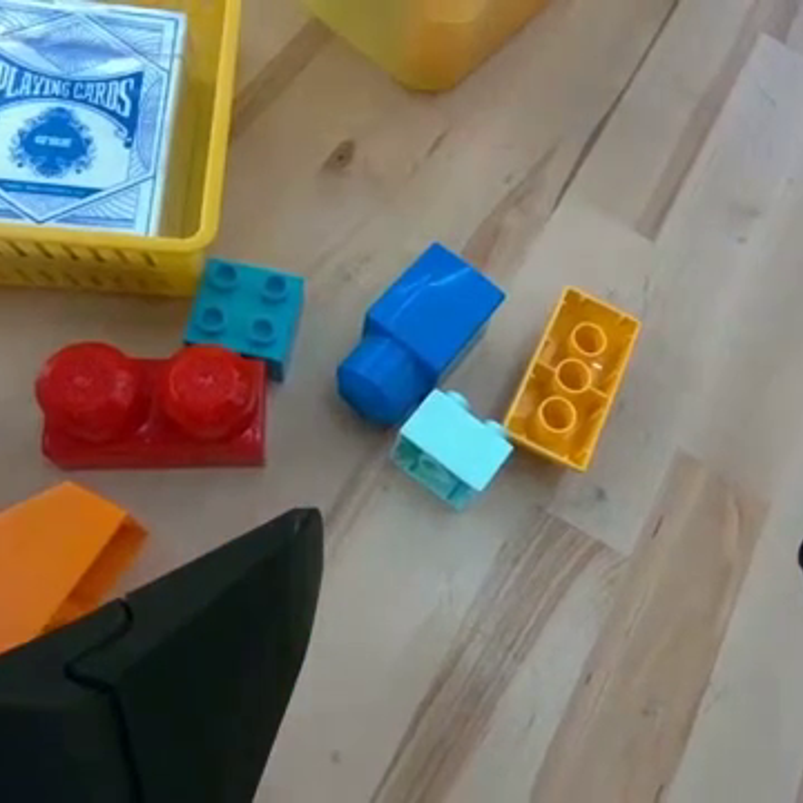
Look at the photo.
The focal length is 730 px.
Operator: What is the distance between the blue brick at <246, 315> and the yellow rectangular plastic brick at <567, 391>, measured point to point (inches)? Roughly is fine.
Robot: Roughly 4 in.
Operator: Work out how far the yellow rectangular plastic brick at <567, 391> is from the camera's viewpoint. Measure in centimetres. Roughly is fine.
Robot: Roughly 25 cm.
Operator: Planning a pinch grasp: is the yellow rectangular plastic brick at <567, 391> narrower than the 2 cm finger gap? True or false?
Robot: False.
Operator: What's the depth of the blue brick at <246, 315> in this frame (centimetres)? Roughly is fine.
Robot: Roughly 24 cm.
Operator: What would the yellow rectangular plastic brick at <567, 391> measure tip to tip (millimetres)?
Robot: Roughly 61 mm.
